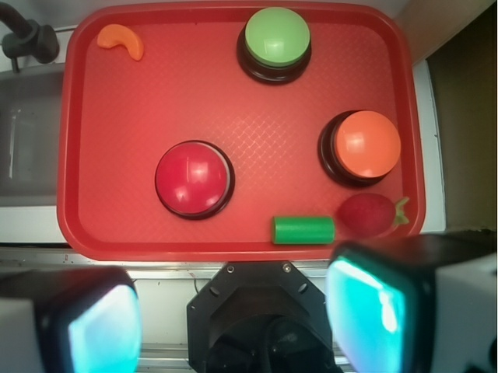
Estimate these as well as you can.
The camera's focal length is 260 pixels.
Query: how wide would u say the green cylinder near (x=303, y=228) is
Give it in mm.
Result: 28mm.
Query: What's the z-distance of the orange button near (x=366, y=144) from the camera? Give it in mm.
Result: 257mm.
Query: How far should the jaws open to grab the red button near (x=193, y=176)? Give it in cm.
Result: 7.9cm.
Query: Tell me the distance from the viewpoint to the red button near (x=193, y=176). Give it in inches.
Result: 10.1in.
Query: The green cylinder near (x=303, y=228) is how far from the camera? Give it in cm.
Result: 26.0cm.
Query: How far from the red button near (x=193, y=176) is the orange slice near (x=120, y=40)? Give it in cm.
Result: 19.2cm.
